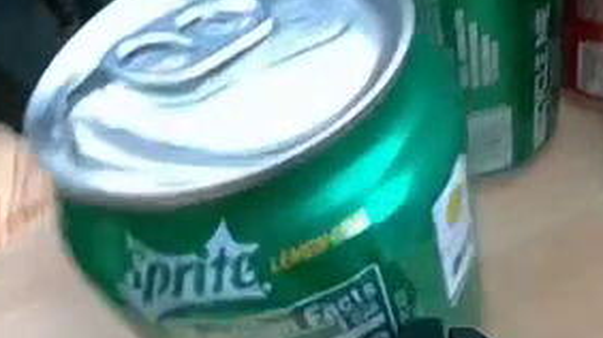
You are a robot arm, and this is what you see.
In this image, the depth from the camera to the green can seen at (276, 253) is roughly 94 millimetres.
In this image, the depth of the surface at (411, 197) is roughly 99 millimetres.
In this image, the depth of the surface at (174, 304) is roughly 100 millimetres.
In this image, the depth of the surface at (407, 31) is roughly 99 millimetres.
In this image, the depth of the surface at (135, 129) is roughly 102 millimetres.
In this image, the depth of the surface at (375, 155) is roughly 96 millimetres.
